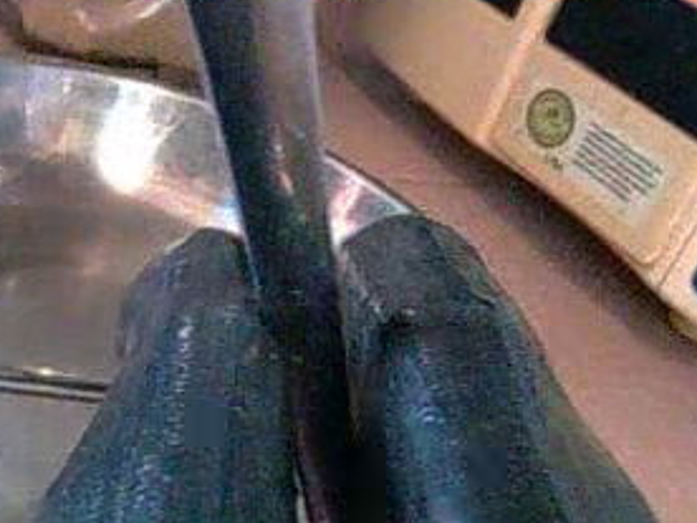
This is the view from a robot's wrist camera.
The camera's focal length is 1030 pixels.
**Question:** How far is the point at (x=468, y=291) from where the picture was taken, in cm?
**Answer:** Approximately 7.9 centimeters

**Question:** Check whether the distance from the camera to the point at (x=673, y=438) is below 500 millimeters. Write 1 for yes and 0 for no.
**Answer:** 1

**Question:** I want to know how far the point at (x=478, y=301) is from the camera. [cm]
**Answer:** Approximately 7.8 centimeters

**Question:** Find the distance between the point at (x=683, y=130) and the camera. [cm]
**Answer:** Approximately 29.8 centimeters

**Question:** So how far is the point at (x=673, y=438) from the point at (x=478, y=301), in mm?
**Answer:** Approximately 225 millimeters

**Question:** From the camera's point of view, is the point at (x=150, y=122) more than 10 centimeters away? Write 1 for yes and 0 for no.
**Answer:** 1

